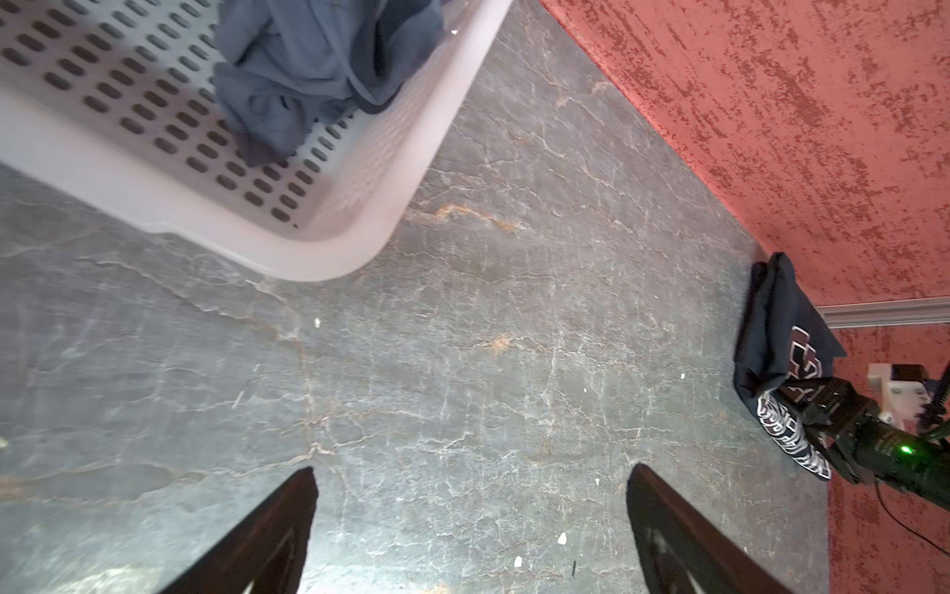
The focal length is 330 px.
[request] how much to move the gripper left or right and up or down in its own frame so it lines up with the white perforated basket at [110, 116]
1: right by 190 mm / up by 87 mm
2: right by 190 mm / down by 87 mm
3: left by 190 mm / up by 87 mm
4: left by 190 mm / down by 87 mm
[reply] 3
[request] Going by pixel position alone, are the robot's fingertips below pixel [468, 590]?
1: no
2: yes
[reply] 1
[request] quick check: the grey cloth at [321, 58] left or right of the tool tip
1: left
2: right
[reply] 1
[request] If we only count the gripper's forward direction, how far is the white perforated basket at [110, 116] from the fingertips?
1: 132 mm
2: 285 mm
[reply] 1
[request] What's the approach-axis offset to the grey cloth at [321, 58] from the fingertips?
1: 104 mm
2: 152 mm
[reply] 2
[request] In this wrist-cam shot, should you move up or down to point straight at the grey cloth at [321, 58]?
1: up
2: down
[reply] 1
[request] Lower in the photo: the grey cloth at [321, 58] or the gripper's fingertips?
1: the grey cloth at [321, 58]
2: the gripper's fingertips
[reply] 2
